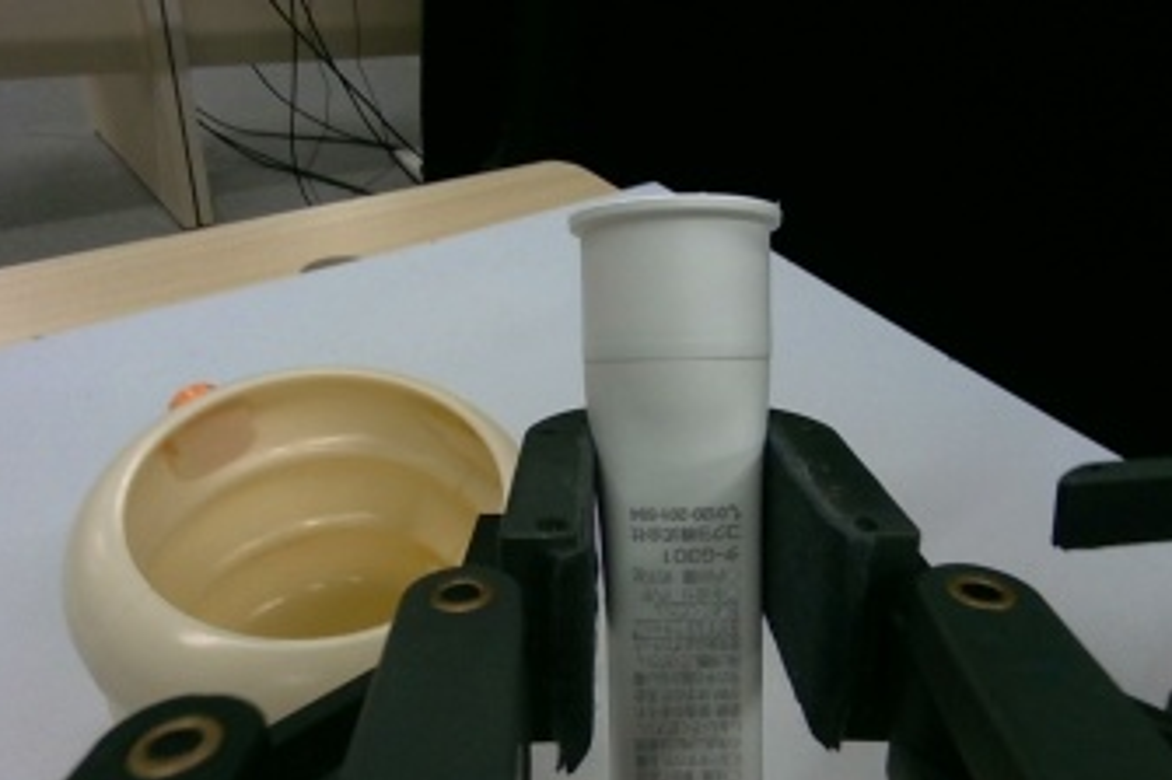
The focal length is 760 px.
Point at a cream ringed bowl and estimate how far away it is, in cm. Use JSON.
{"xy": [281, 526], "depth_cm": 21.9}
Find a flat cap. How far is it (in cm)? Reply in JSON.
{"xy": [676, 285], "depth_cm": 8.6}
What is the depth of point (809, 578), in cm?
8.0
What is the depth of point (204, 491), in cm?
19.7
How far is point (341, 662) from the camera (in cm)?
13.5
